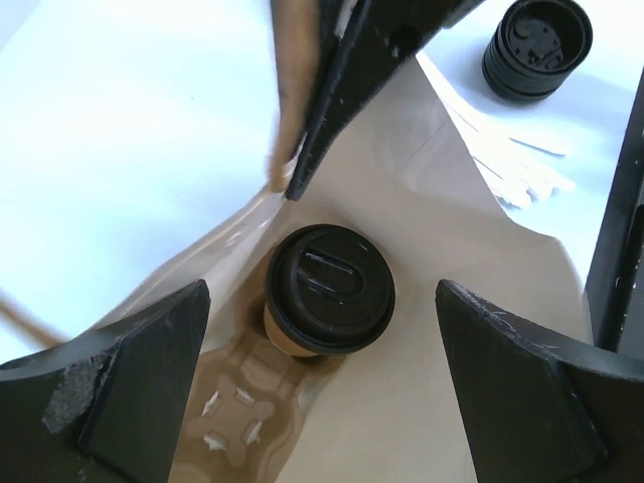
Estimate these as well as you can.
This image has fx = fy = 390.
From the lens, the spot at pixel <161, 376> is about 10.6 centimeters away.
From the lens, the takeout coffee cup seen at <329, 288> is about 25.6 centimeters away.
The estimated distance from the takeout coffee cup seen at <329, 288> to the brown pulp carrier seen at <236, 404> is 16.0 centimeters.
The brown pulp carrier seen at <236, 404> is at a depth of 33.8 centimeters.
